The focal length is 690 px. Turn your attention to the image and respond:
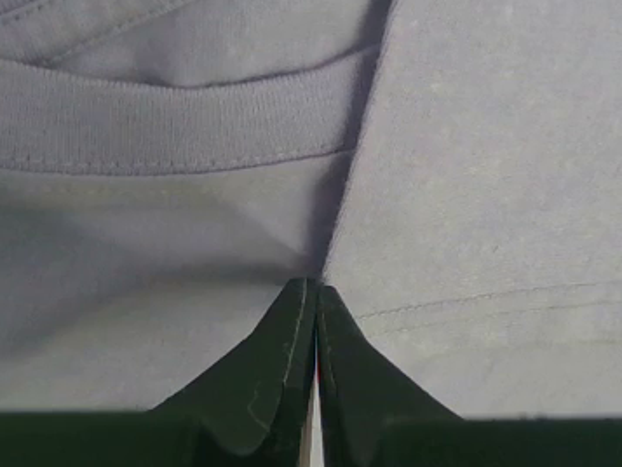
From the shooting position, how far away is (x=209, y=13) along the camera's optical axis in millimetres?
115

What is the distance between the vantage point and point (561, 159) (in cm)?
16.3

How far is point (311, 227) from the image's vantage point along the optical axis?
5.96 inches

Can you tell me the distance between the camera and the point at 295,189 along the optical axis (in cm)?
14.4

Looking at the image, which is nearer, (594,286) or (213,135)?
(213,135)

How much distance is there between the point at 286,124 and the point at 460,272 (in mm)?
63

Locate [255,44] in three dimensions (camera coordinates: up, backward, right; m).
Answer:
(0.034, -0.123, -0.010)

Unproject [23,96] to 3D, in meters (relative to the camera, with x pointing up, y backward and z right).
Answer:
(0.023, -0.113, -0.048)

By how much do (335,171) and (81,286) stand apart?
57mm

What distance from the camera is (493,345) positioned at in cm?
19.3

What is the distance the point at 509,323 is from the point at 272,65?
0.10 metres

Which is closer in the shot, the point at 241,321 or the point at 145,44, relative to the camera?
the point at 145,44

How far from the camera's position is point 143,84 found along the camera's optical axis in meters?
0.12

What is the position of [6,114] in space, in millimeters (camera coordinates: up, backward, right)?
(20, -112, -50)

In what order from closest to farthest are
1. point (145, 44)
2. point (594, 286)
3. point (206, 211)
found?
point (145, 44), point (206, 211), point (594, 286)

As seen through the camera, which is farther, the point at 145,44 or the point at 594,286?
the point at 594,286

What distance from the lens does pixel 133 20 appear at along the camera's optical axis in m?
0.11

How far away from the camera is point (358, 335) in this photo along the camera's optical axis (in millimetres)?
108

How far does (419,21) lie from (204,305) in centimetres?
7.6

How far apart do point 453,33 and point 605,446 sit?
116 millimetres

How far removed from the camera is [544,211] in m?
0.17

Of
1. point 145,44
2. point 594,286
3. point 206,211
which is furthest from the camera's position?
point 594,286
